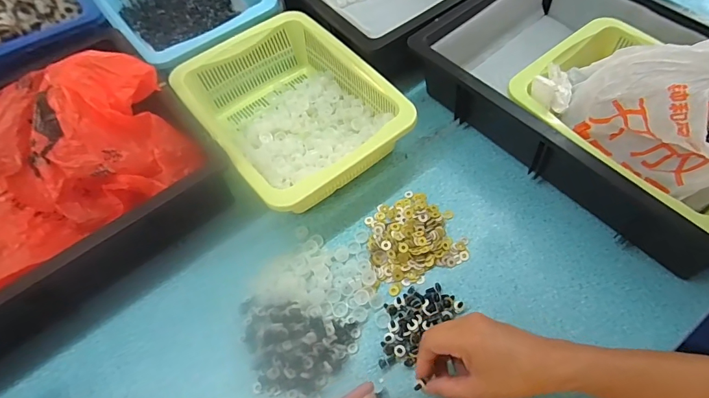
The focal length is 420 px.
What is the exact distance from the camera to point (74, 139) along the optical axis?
0.510 m

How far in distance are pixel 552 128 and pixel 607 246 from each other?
154 millimetres

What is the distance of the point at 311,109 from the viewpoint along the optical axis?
0.605 m

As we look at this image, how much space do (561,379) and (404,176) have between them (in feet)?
1.001

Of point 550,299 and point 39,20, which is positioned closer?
point 550,299

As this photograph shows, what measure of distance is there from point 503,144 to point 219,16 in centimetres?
51.8

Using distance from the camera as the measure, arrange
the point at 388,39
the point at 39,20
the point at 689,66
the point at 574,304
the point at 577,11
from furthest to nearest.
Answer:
the point at 39,20 > the point at 577,11 > the point at 388,39 > the point at 574,304 > the point at 689,66

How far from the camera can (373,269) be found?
0.471m

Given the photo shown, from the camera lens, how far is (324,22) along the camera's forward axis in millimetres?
604

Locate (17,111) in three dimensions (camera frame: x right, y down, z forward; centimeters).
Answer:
(-39.3, -10.3, 56.7)

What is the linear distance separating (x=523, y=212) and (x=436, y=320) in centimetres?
17.6

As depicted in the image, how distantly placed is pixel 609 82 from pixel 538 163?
0.384ft

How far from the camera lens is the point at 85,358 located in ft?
1.563

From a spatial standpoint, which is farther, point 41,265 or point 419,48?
point 419,48

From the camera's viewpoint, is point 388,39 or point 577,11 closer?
point 388,39

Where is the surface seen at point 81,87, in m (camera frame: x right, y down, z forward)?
(-0.288, -0.119, 0.504)

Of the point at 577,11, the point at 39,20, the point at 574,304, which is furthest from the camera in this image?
the point at 39,20

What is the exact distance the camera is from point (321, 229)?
20.52 inches

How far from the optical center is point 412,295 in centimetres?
45.3

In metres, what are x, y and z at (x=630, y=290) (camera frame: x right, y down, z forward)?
(0.306, 0.101, 0.429)

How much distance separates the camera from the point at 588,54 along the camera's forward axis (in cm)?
58.8

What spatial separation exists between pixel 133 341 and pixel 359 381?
0.245 m

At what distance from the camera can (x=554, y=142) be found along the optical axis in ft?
1.432
